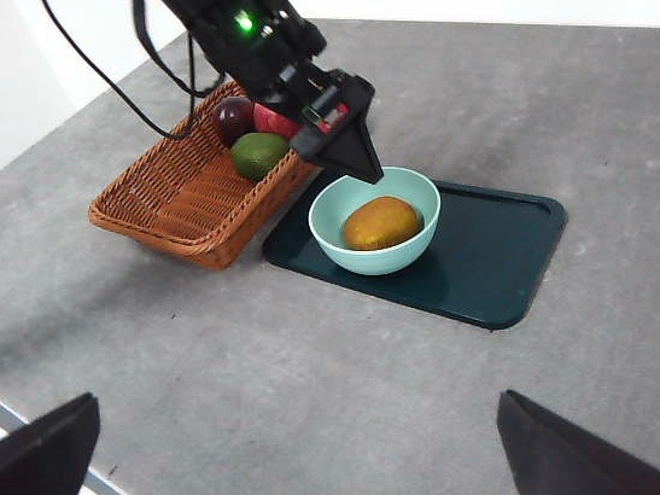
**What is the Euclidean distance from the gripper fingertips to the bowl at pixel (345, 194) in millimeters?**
Around 431 mm to the bowl.

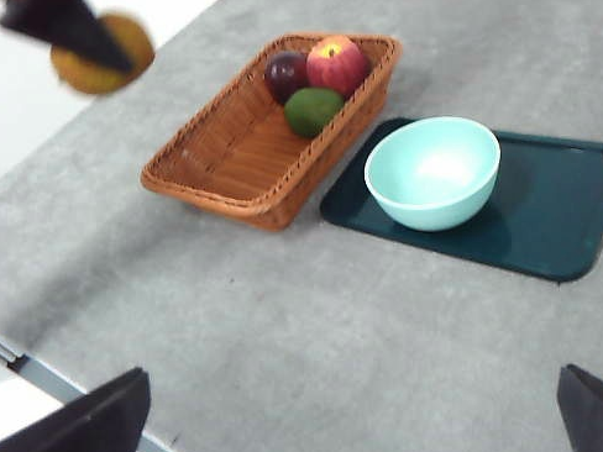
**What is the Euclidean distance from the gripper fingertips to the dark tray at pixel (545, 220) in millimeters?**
Around 403 mm to the dark tray.

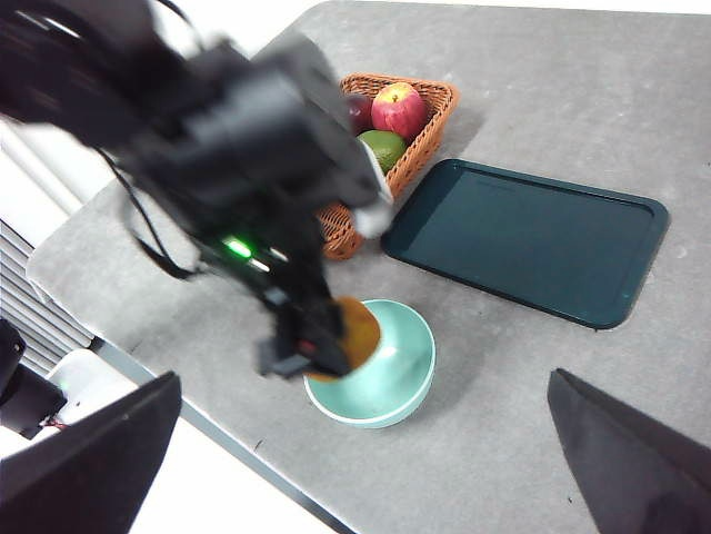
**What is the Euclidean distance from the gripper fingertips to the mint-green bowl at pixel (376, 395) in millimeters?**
Around 355 mm to the mint-green bowl.

